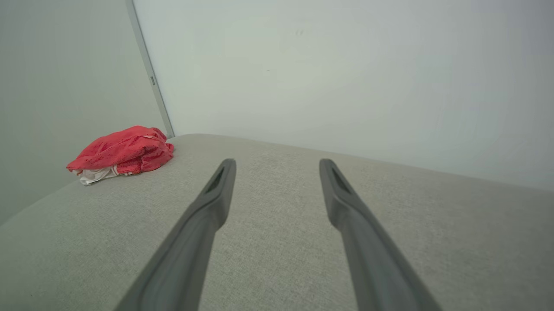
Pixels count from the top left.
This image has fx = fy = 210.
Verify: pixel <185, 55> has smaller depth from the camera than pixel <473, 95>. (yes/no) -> No
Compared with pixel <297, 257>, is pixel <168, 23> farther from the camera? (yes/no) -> Yes
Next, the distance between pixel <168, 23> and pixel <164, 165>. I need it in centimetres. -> 61.8
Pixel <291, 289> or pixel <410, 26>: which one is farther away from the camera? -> pixel <410, 26>
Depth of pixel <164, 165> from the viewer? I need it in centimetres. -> 45.2
